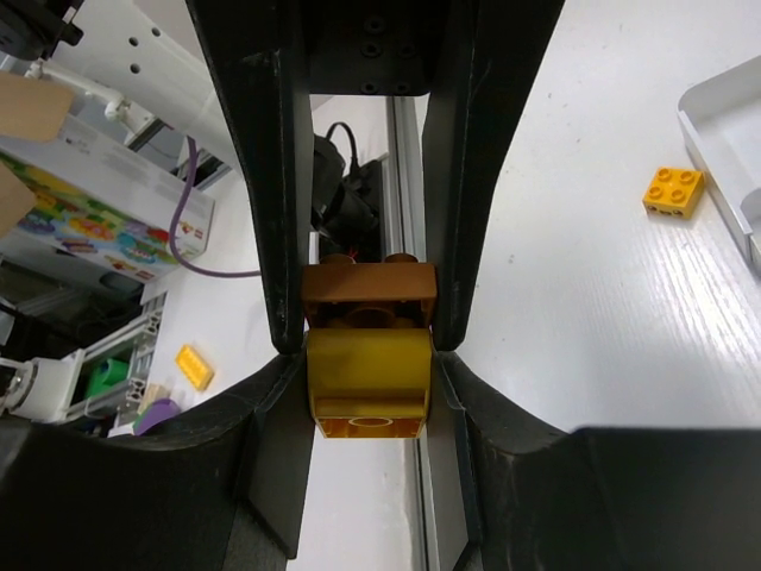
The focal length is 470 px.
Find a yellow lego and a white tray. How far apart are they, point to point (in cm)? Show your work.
Yellow lego: pixel (674, 190), depth ≈ 34.6 cm
White tray: pixel (719, 110), depth ≈ 36.5 cm
Difference across the image ≈ 8.3 cm
Depth difference = 36.5 - 34.6 = 1.9 cm
Distance = √(difference across the image² + depth difference²) = √(8.3² + 1.9²) = 8.5 cm
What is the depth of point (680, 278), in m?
0.34
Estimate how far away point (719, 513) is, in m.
0.03
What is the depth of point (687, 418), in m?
0.30
